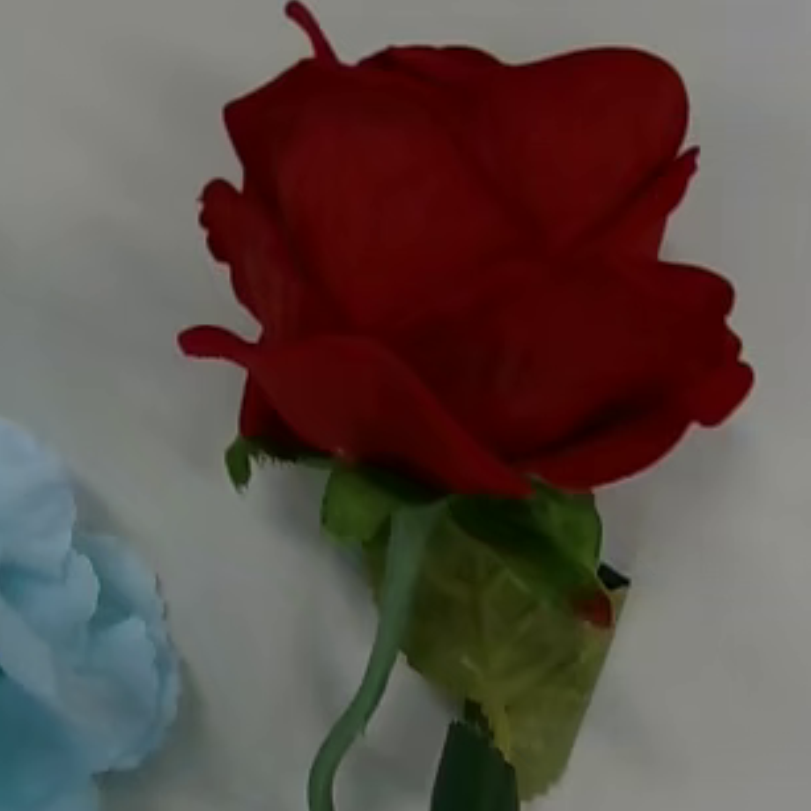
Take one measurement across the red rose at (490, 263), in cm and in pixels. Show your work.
Real size ≈ 7.6 cm
Edge pixels: (204, 224), (732, 297)
Apparent size = √((732 - 204)² + (297 - 224)²) = 533 px
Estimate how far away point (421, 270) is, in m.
0.13
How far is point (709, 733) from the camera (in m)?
0.20
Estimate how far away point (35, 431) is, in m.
0.20
